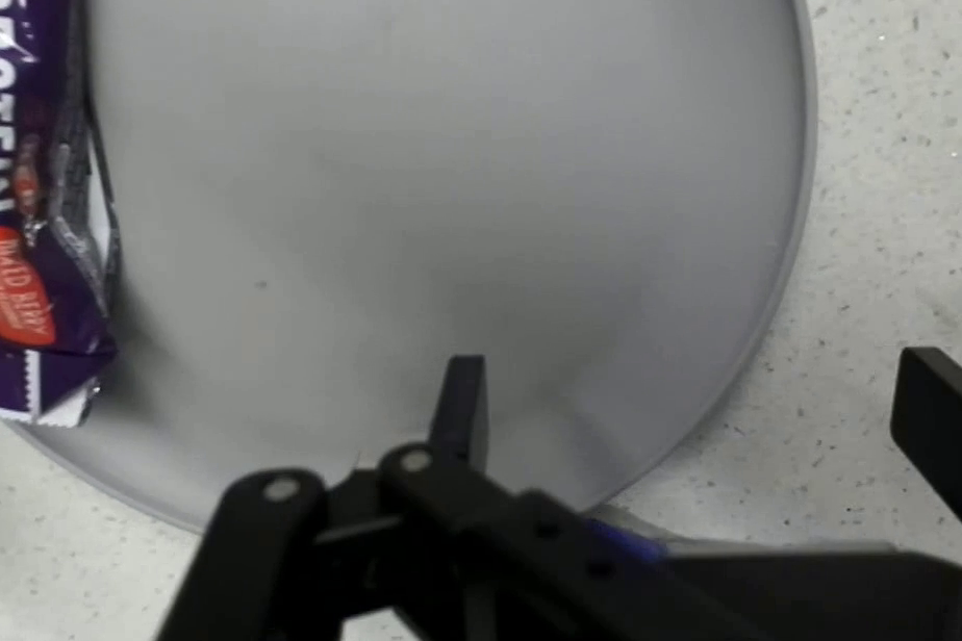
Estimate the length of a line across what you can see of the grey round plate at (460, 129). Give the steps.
Real size ≈ 19.5 cm
Edge pixels: (122, 228), (800, 228)
Apparent size = 800 - 122 = 678 px
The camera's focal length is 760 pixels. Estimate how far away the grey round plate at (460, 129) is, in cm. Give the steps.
Distance = focal length * real size / apparent size = 760 * 19.5 / 678 = 21.9 cm
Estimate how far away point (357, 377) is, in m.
0.242
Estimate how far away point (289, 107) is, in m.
0.209
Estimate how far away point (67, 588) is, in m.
0.289
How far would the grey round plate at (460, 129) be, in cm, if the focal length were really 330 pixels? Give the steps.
Distance = focal length * real size / apparent size = 330 * 19.5 / 678 = 9.5 cm
